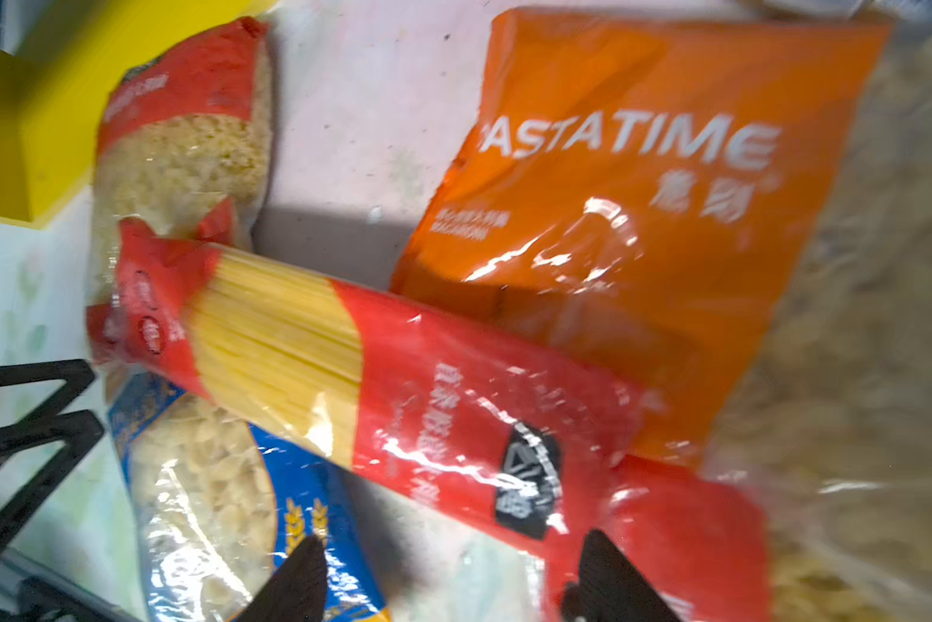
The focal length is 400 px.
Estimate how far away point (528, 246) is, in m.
0.167
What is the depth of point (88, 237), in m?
0.400
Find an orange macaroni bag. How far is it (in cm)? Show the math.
Pixel: (613, 232)
Opposite edges: (474, 127), (798, 255)
Size in the image = sqrt((798 - 474)^2 + (255 - 127)^2) = 348 px
Real size ≈ 13.2 cm
Distance from the camera = focal length * real size / size in the image = 400 * 13.2 / 348 = 15.2 cm
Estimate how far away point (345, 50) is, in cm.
26.9
